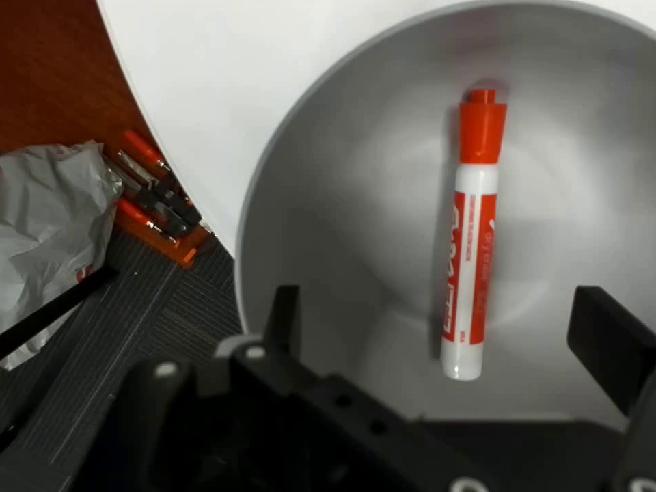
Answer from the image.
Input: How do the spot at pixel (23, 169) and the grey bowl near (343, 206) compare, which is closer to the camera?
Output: The grey bowl near (343, 206) is the nearer one.
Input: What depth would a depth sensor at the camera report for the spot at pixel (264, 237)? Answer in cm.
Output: About 16.7 centimetres from the camera.
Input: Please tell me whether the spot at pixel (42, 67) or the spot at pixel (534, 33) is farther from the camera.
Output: The spot at pixel (42, 67) is further away.
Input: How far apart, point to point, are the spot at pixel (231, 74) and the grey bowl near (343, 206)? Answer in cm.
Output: I'd say 7.2 centimetres.
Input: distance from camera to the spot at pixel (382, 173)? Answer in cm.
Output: Around 21.2 centimetres.
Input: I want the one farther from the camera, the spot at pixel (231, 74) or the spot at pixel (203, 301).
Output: The spot at pixel (203, 301) is deeper.
